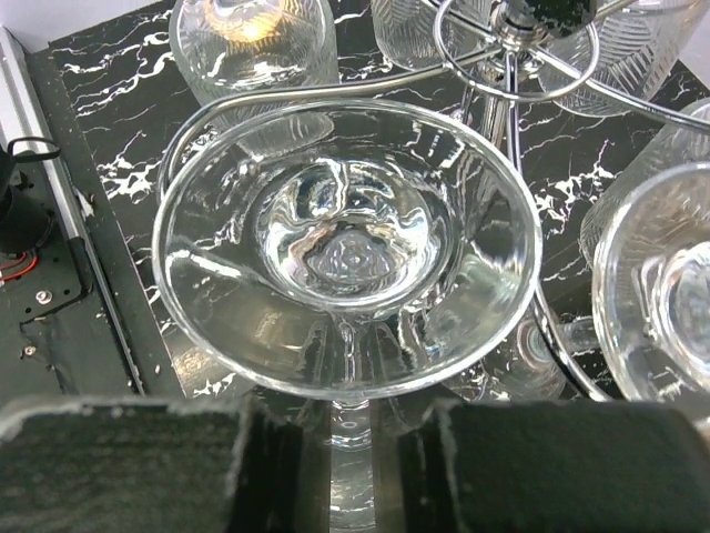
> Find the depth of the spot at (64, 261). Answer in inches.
17.9 inches
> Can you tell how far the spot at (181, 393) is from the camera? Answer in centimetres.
42.3 centimetres
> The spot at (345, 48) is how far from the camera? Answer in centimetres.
55.5 centimetres
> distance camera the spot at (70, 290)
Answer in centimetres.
44.4 centimetres
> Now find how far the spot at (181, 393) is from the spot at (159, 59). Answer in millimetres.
418 millimetres
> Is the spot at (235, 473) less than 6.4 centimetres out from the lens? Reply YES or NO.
YES
